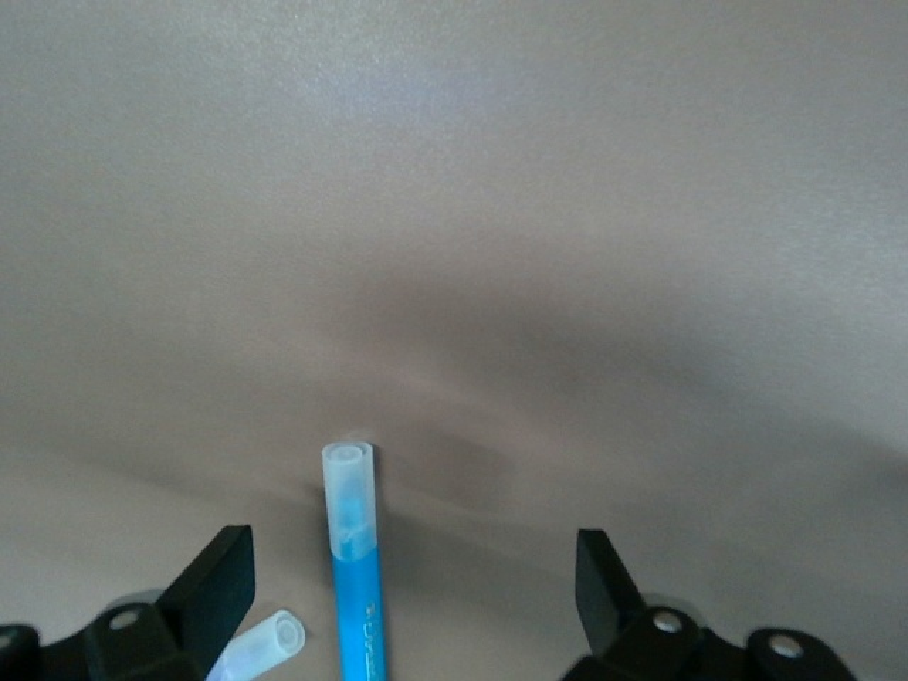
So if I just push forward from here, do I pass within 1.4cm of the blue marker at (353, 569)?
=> No.
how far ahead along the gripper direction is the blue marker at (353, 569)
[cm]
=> Approx. 1.2cm.
